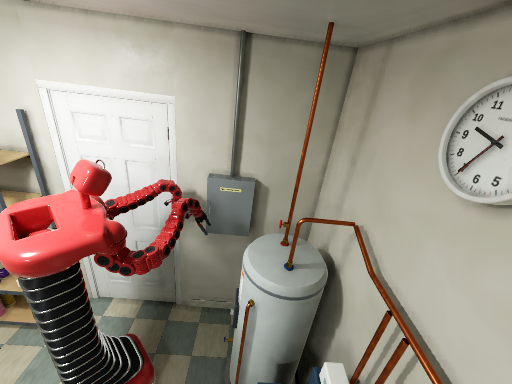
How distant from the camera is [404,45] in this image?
101.4 centimetres

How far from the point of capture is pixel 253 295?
1296mm

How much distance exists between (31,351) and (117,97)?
2177 millimetres

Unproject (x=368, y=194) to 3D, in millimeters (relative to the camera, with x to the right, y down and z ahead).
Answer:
(564, 13, 1180)

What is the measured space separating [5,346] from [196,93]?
258.4 centimetres

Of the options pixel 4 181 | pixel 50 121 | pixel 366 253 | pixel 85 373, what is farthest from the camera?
pixel 4 181

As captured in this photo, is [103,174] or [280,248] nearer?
[103,174]

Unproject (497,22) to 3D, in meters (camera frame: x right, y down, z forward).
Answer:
(0.644, -0.452, 0.627)

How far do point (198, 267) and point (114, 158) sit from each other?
120.4 centimetres

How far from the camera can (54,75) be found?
153.0 centimetres

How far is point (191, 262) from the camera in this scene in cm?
222.7

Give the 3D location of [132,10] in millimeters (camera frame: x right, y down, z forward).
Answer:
(-657, -965, 1251)

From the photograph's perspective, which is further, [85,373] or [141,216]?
[141,216]

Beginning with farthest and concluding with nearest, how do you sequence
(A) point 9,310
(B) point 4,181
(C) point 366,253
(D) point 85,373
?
1. (A) point 9,310
2. (B) point 4,181
3. (D) point 85,373
4. (C) point 366,253

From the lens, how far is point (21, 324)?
202.3cm

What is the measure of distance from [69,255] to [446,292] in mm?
1334

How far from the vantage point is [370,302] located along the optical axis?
42.09 inches

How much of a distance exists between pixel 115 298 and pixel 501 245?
2955 mm

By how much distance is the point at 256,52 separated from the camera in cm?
148.1

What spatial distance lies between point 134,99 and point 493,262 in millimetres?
1928

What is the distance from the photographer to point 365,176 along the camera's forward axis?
4.026 ft

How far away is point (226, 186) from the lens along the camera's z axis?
1.779 metres

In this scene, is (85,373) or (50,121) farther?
(50,121)
